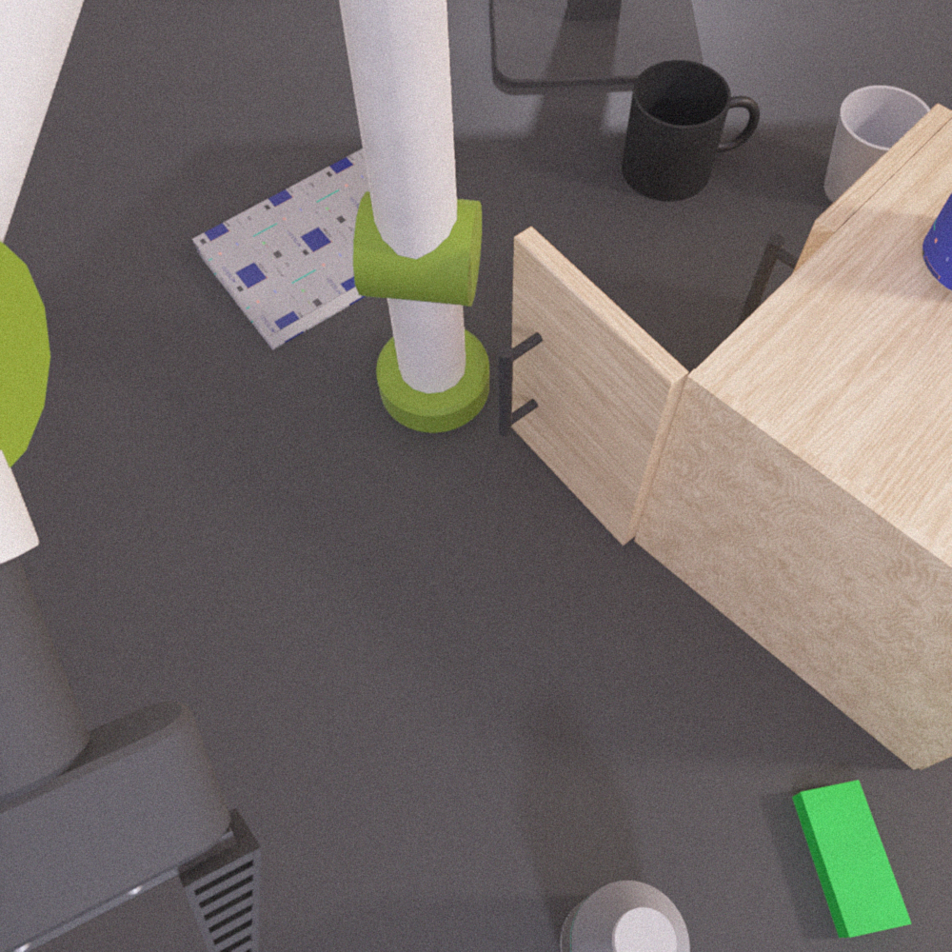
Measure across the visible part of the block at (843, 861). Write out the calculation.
True size ≈ 4.5 cm
Edge pixels: (816, 871), (882, 849)
Size in pixels = √((882 − 816)² + (871 − 849)²) = 70 px
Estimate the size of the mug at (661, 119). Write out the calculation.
True size ≈ 9.9 cm
Edge pixels: (632, 97), (714, 161)
Size in pixels = √((714 − 632)² + (161 − 97)²) = 104 px
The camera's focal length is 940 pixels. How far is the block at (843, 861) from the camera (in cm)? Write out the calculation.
Distance from the camera = focal length × true size ÷ size in pixels = 940 × 4.5 ÷ 70 = 60.4 cm
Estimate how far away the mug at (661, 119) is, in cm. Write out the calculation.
Distance from the camera = focal length × true size ÷ size in pixels = 940 × 9.9 ÷ 104 = 89.5 cm
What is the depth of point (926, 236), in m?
0.568
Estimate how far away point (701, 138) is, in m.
0.846
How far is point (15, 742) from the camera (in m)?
0.274
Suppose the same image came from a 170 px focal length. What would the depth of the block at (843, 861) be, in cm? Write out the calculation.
Distance from the camera = focal length × true size ÷ size in pixels = 170 × 4.5 ÷ 70 = 10.9 cm
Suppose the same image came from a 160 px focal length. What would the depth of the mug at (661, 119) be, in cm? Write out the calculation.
Distance from the camera = focal length × true size ÷ size in pixels = 160 × 9.9 ÷ 104 = 15.2 cm
